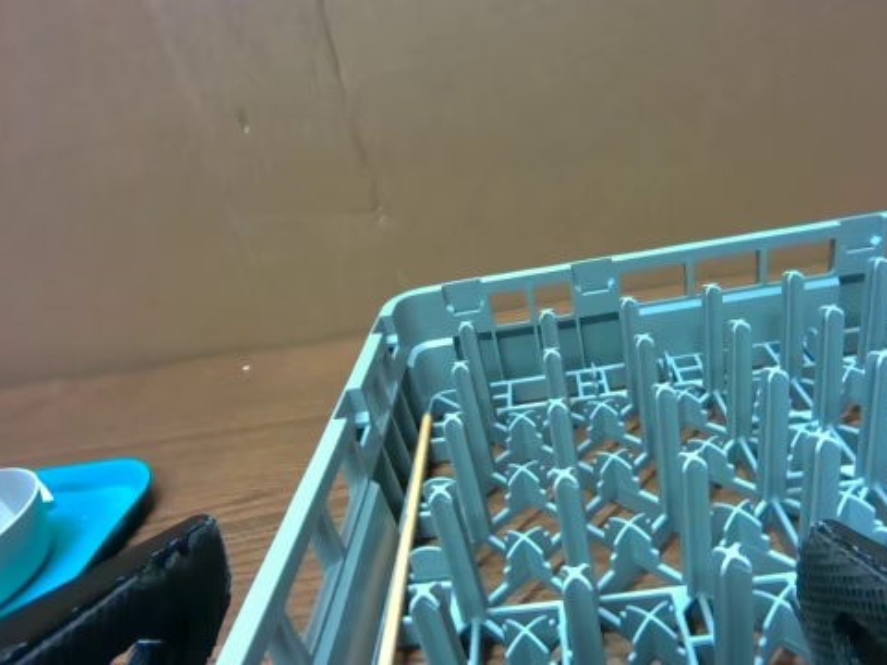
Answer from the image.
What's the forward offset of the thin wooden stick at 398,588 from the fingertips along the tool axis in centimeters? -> 14.3 cm
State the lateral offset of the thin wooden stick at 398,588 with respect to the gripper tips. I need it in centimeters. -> left: 5.6 cm
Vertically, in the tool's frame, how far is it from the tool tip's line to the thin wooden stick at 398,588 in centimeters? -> down: 16.7 cm
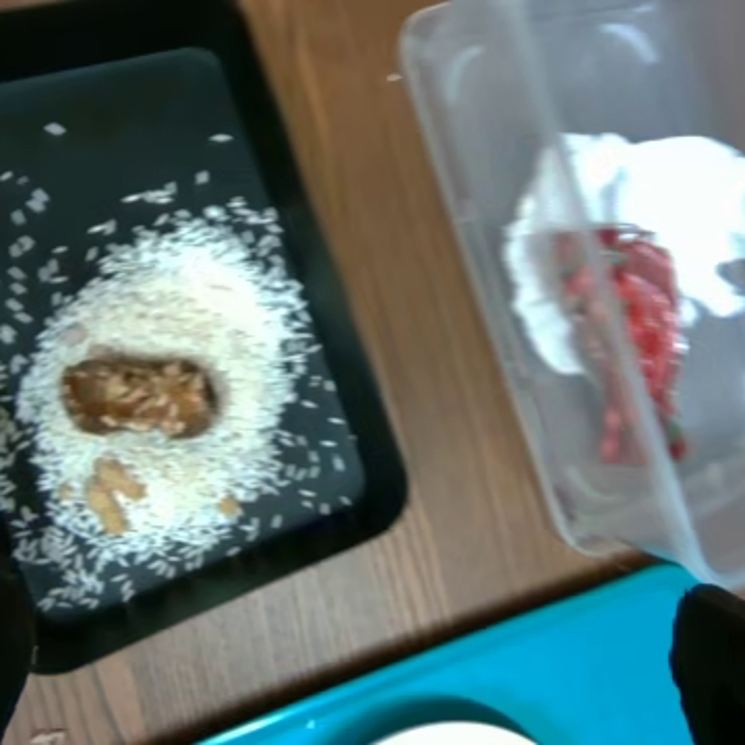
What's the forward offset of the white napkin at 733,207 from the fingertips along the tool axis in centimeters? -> 32.1 cm
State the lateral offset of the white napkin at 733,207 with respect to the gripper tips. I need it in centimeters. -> right: 22.0 cm
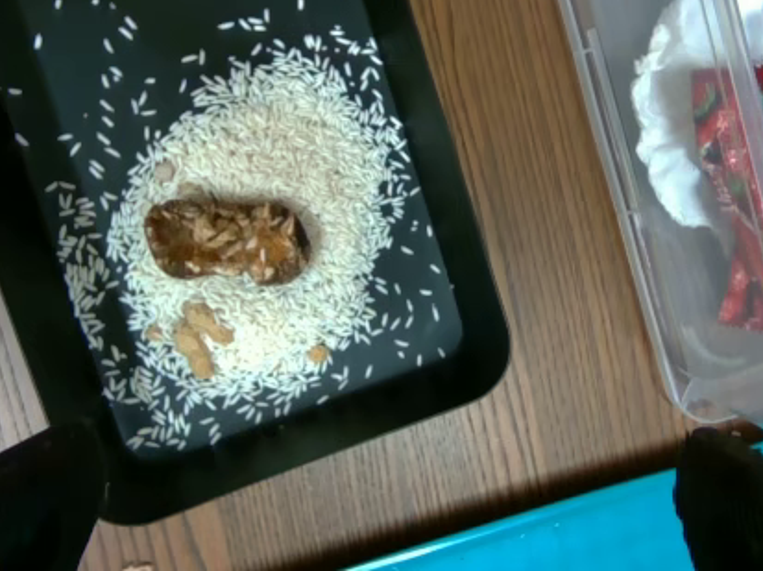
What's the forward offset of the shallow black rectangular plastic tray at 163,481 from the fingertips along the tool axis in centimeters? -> 12.1 cm
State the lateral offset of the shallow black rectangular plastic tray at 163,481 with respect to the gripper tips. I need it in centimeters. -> left: 10.2 cm
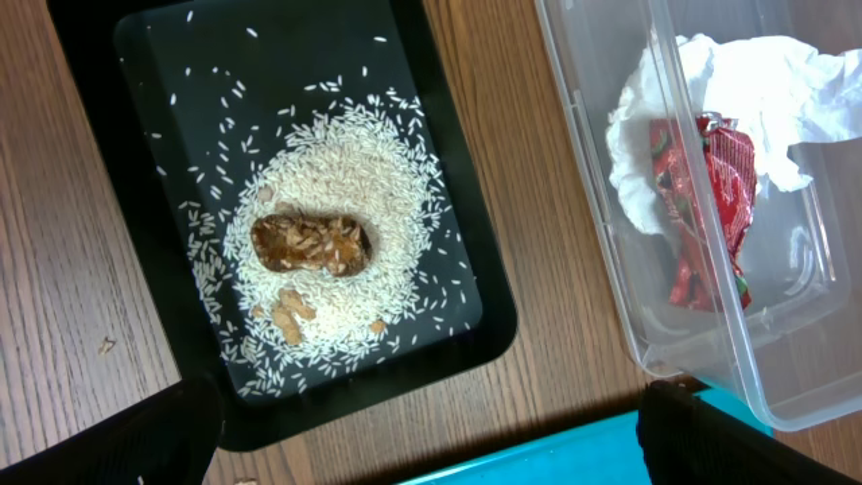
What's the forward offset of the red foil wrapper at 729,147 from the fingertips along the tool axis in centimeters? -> 18.9 cm
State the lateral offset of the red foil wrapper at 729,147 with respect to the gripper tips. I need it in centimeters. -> right: 17.9 cm
